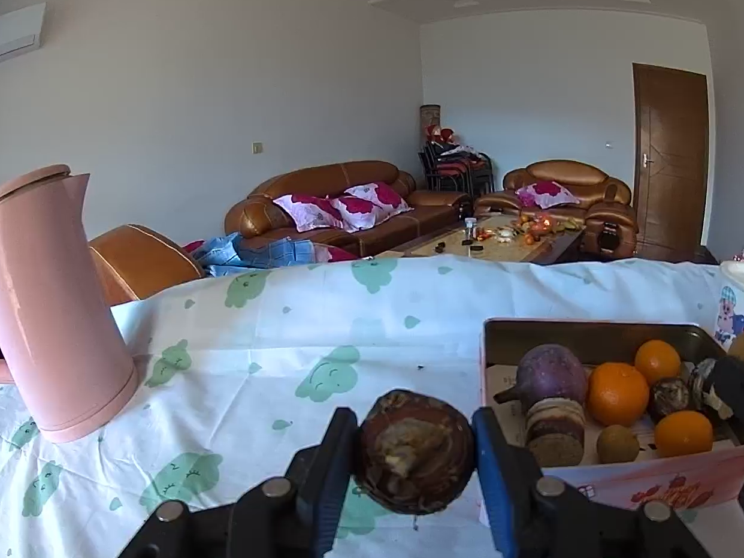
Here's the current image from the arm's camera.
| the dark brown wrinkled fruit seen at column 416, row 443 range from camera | 10.1 cm |
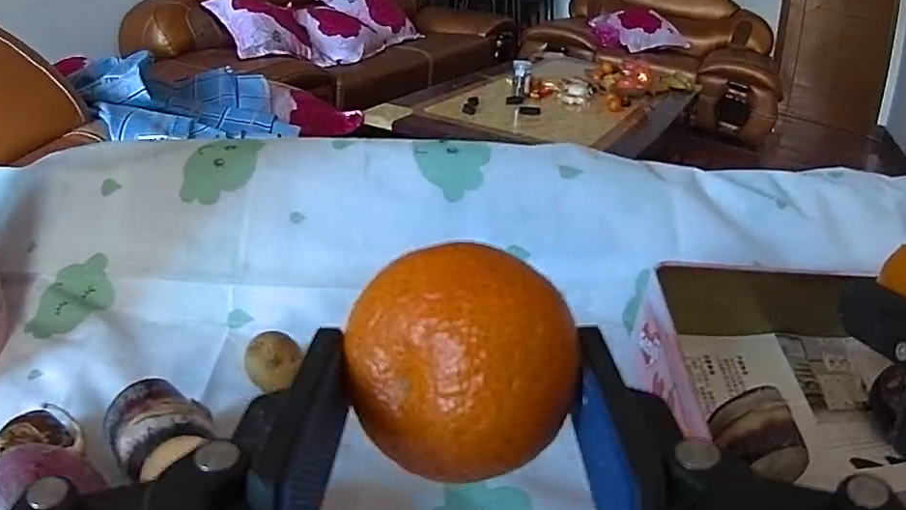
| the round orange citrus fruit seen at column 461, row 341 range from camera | 9.7 cm |
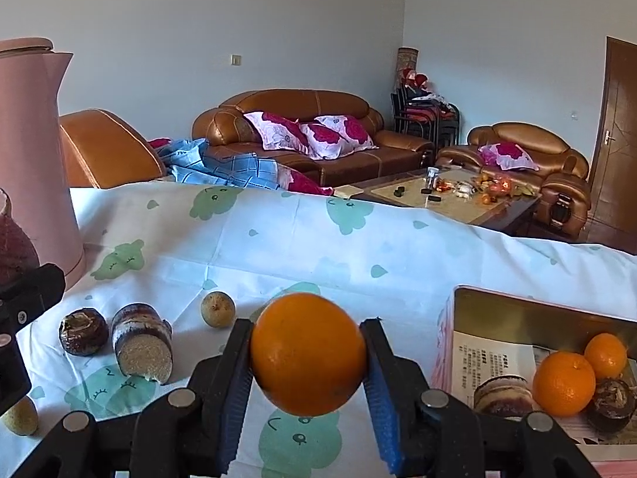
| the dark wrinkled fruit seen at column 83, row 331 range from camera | 21.1 cm |
